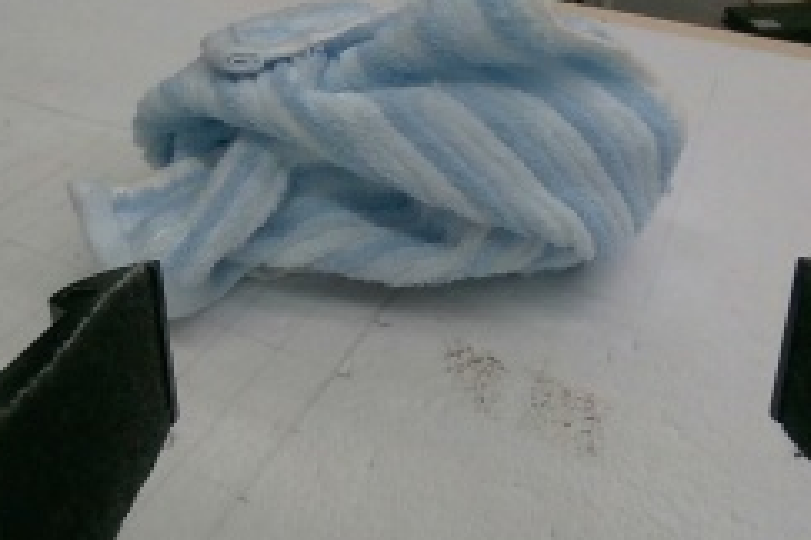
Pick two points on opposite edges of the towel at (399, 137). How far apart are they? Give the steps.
True size ≈ 18.8 cm
Endpoints: (75, 192), (658, 95)
Apparent size = √((658 − 75)² + (192 − 95)²) = 591 px
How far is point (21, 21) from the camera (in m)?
0.424
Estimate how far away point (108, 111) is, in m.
0.338
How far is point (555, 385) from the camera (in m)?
0.211
